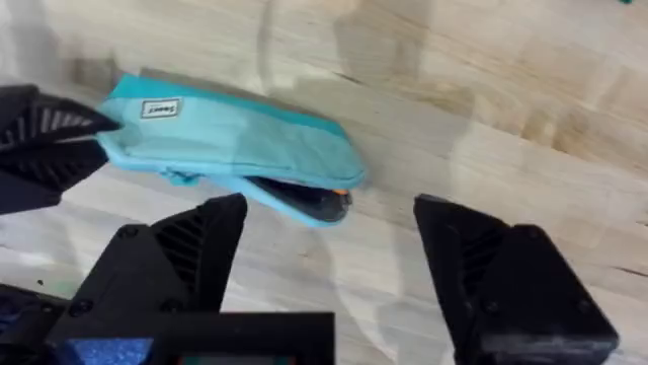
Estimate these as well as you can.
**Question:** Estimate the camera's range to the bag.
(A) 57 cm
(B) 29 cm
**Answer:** B

